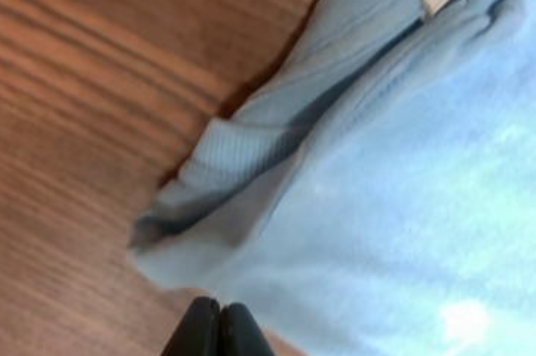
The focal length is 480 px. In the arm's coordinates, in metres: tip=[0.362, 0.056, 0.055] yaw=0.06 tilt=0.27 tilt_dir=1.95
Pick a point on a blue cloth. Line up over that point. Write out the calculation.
Blue cloth: pixel (434, 203)
Where the gripper would land: (232, 236)
Error right in the picture ~ 0.059 m
Error up in the picture ~ 0.009 m
Picture right, in the arm's axes = (cos(yaw), sin(yaw)) = (cos(0.06), sin(0.06)) = (0.998, 0.060)
Picture up, in the arm's axes = (-sin(yaw), cos(yaw)) = (-0.060, 0.998)
Move = error right * picture right + error up * picture up = 0.059 * (0.998, 0.060) + 0.009 * (-0.060, 0.998) = (0.058, 0.013) m
Target = tip + move = (0.362, 0.056) + (0.058, 0.013) = (0.420, 0.069) m
Length of the move = sqrt(0.058**2 + 0.013**2) = 0.059 m
Lined up before the move (within 0.02 m)? 0.059 >= 0.02, so no
